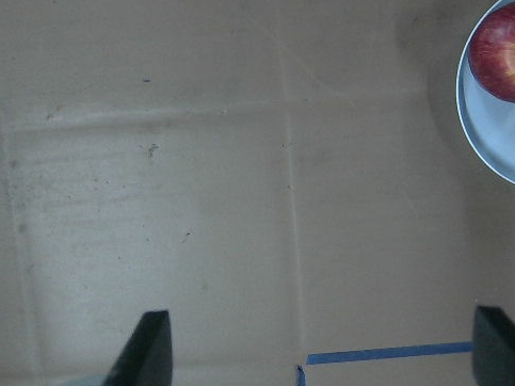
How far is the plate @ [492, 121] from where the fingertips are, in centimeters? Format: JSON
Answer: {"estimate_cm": 31.9}
